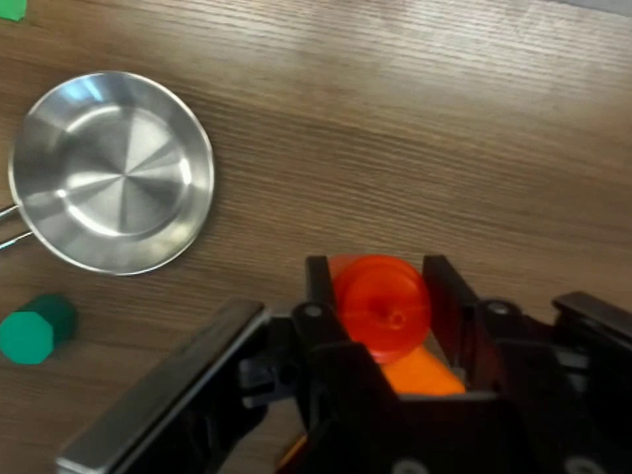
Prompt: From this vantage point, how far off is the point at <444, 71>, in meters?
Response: ~0.347 meters

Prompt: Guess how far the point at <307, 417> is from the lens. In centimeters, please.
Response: ~11.7 centimeters

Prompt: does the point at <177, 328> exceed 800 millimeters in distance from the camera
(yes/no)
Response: No

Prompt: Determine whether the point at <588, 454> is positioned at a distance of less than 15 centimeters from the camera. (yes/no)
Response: Yes

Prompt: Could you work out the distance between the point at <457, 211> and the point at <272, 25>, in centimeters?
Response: ~19.0 centimeters

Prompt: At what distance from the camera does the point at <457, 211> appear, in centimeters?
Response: ~36.7 centimeters

